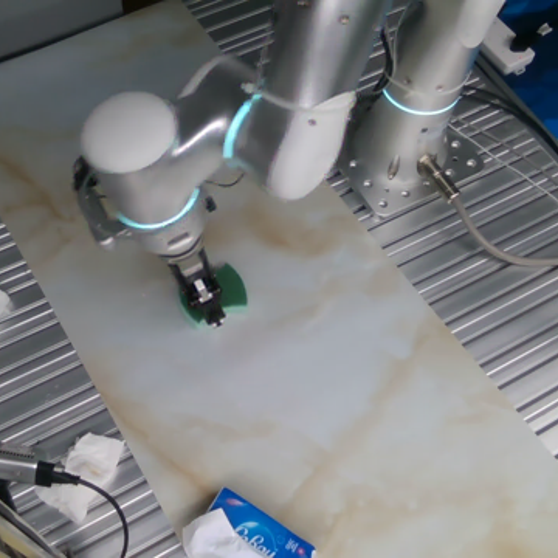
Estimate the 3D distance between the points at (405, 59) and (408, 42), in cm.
2.6
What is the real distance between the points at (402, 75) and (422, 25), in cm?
8.7
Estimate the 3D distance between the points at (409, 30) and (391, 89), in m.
0.103
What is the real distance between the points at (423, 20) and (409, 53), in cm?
5.5
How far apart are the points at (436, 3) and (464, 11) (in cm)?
3.9
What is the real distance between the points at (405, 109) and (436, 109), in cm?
4.5
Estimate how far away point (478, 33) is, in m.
0.946
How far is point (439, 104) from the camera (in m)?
1.064
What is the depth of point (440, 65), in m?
0.992
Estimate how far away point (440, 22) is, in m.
0.935
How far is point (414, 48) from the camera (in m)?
0.991
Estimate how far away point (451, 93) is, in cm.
105.3
